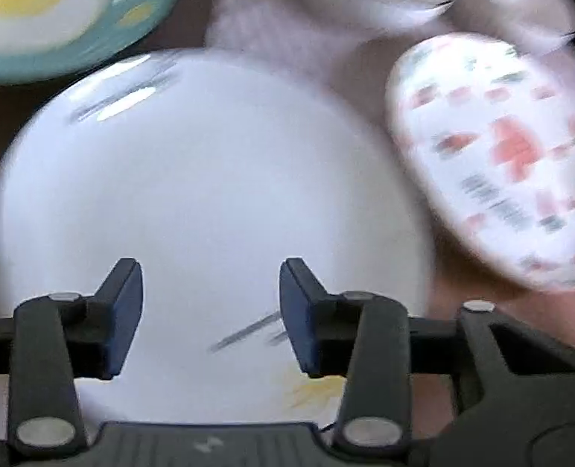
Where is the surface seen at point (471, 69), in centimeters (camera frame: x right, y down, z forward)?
(13.6, -11.3, 37.9)

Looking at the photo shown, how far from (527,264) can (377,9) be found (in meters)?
0.18

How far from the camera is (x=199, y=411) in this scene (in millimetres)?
238

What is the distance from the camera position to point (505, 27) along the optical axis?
38.9 centimetres

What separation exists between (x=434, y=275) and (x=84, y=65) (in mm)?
225

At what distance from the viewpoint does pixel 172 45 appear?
331 millimetres

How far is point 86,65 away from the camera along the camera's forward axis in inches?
11.05

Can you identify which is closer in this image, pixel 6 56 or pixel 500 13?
pixel 6 56

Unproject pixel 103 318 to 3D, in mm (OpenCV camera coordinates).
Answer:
(-34, 17, 101)

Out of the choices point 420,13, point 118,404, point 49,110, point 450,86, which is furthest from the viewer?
point 450,86

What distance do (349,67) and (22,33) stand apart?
21.6 centimetres

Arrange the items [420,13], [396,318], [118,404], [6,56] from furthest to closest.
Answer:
[420,13], [6,56], [118,404], [396,318]

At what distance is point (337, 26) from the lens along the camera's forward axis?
0.39 m

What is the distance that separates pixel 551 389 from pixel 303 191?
0.757 feet

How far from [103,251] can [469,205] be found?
213 millimetres

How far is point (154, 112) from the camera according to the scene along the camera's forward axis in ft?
0.91

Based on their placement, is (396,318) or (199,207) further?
(199,207)

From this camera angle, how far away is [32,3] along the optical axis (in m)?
0.31

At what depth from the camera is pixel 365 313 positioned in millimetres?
100

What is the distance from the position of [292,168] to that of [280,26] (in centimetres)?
12.9

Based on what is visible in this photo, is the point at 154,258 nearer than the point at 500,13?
Yes

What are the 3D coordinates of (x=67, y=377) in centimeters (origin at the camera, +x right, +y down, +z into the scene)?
(-3.0, 2.1, 7.4)

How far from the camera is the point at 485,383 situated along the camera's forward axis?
0.08 meters
